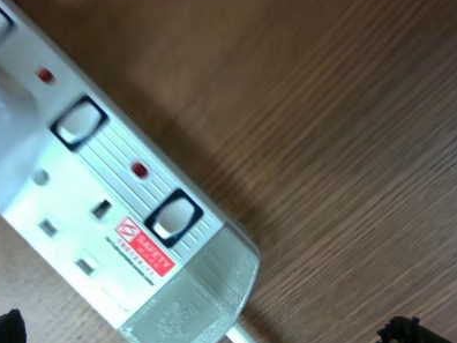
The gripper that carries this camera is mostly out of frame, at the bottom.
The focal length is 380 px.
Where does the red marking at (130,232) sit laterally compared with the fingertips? Left: 30 millimetres.
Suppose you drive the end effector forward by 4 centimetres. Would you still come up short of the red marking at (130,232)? Yep.
